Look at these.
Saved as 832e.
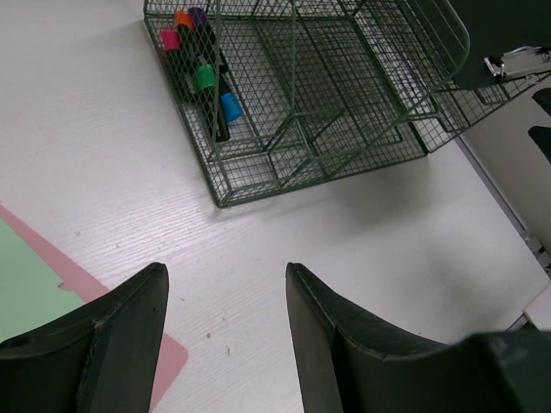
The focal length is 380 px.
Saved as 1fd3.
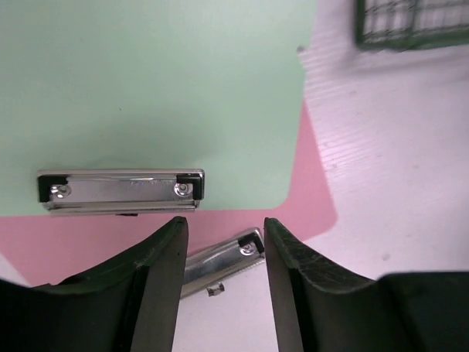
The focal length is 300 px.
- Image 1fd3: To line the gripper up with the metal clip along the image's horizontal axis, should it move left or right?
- Left
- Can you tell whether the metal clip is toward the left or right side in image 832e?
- Right
